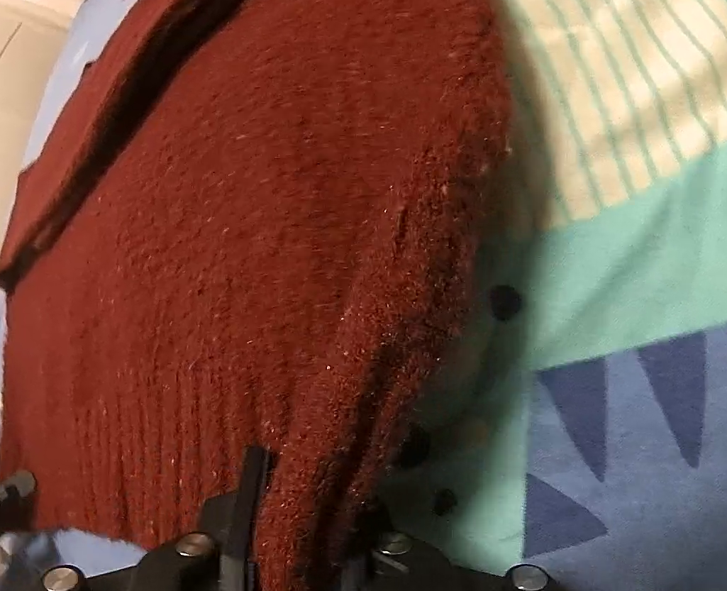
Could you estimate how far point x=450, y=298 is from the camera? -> Around 86 millimetres.
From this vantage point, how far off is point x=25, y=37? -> Around 1268 millimetres.
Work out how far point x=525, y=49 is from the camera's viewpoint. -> Around 103 millimetres.
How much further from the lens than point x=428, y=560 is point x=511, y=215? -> Around 28 millimetres.
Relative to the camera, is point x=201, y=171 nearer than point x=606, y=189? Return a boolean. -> False
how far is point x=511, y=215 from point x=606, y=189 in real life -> Around 25 millimetres.
